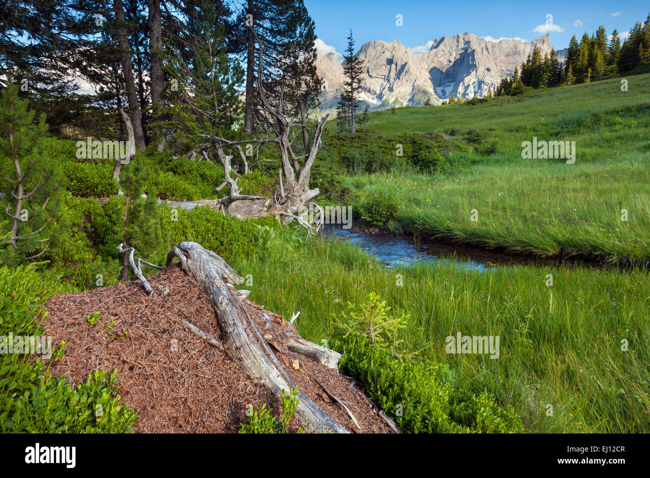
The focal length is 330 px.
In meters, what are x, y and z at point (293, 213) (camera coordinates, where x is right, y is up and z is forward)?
(-0.89, 0.72, 9.55)

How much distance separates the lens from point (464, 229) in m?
10.2

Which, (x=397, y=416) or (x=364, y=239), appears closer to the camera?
(x=397, y=416)

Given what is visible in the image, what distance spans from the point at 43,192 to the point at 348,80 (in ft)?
188

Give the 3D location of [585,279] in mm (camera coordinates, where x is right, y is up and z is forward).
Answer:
(4491, -695, 5777)

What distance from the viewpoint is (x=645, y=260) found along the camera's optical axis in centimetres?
705

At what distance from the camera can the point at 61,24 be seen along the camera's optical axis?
12125mm

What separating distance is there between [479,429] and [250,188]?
383 inches

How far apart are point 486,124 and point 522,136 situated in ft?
26.9

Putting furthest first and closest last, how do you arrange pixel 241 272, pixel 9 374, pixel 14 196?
pixel 241 272, pixel 14 196, pixel 9 374

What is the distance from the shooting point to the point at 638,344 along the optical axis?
3.75 m

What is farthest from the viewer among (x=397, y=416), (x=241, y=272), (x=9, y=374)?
(x=241, y=272)

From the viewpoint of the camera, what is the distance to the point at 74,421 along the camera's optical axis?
162 centimetres

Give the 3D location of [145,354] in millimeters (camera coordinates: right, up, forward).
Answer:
(-1199, -769, 2232)

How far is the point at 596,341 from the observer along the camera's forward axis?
3850 millimetres

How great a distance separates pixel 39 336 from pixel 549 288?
6.37m

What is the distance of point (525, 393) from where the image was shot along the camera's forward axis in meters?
2.85

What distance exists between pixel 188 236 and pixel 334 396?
460 centimetres

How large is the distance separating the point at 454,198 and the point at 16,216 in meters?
12.3

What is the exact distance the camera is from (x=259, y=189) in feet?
37.9

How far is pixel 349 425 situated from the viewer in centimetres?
226

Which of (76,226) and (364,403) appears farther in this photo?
(76,226)

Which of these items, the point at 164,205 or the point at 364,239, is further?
the point at 364,239
